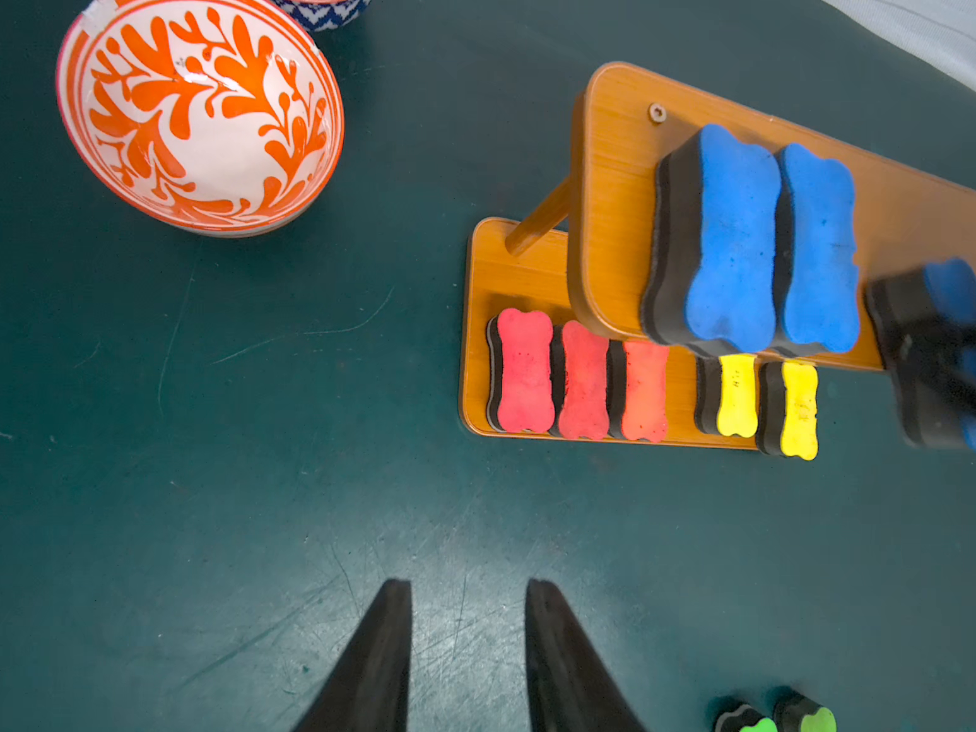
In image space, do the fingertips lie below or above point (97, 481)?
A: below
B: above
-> A: below
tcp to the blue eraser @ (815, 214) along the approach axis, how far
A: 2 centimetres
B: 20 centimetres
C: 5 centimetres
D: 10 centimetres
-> D: 10 centimetres
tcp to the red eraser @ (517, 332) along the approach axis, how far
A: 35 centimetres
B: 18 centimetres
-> B: 18 centimetres
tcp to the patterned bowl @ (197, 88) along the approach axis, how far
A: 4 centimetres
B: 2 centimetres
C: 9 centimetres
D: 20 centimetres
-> D: 20 centimetres
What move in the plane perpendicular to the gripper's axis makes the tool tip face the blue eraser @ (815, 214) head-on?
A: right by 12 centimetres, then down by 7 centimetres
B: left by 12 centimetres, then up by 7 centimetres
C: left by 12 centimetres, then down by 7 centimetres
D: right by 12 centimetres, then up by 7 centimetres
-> D: right by 12 centimetres, then up by 7 centimetres
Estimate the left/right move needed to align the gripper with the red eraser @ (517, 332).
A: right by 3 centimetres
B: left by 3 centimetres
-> A: right by 3 centimetres
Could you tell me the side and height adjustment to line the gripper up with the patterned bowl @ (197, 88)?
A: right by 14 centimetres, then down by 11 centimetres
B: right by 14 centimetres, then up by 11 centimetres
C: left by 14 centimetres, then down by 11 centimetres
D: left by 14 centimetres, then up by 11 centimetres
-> D: left by 14 centimetres, then up by 11 centimetres
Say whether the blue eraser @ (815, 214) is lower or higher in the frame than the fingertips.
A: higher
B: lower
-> A: higher
